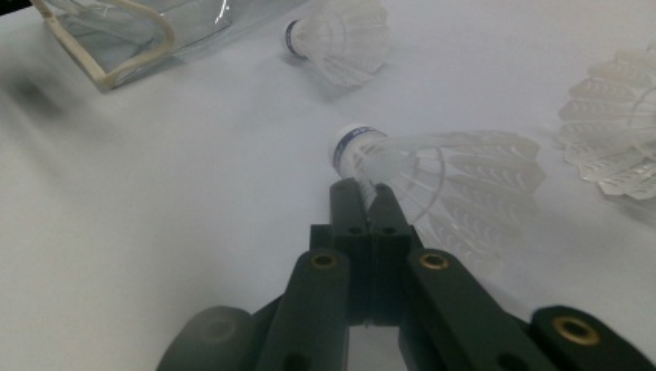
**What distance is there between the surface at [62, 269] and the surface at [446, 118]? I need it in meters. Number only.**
0.220

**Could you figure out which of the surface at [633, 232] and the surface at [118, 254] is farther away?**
surface at [118, 254]

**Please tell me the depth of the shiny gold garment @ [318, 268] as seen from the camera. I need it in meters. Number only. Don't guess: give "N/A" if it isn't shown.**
N/A

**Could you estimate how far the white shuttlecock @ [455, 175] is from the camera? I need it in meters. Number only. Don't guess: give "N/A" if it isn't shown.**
0.129

